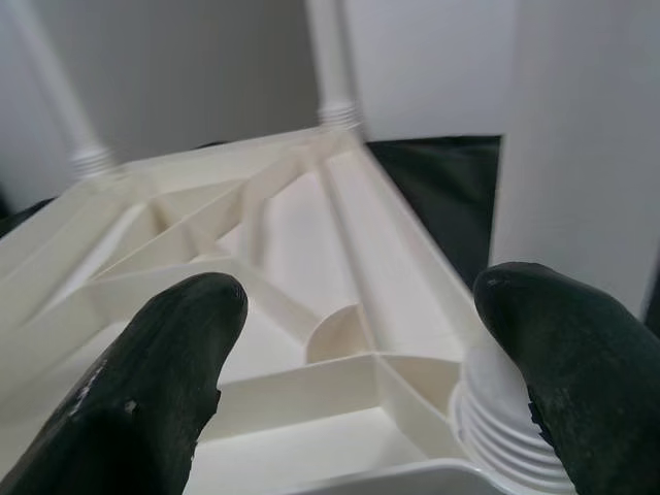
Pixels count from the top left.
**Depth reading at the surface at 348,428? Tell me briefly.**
The surface at 348,428 sits about 18.4 centimeters away.

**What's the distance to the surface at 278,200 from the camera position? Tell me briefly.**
It's 48.8 centimeters away.

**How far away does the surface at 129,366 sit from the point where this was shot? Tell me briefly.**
The depth is 6.2 centimeters.

